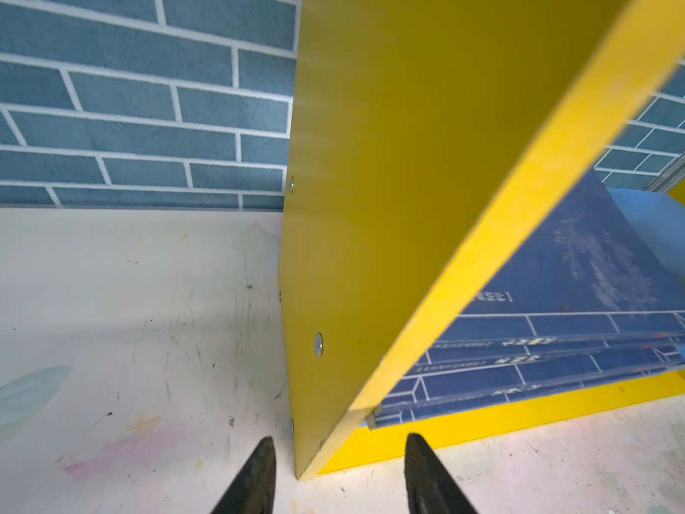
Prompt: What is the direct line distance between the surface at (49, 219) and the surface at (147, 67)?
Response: ~195 millimeters

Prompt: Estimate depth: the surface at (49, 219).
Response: ~325 millimeters

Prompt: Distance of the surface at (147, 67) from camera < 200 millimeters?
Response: no

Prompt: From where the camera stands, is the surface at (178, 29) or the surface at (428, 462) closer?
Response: the surface at (428, 462)

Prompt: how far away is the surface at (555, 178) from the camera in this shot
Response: ~41 millimeters

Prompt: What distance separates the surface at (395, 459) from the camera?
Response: ~237 millimeters

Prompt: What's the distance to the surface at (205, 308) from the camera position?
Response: ~295 millimeters

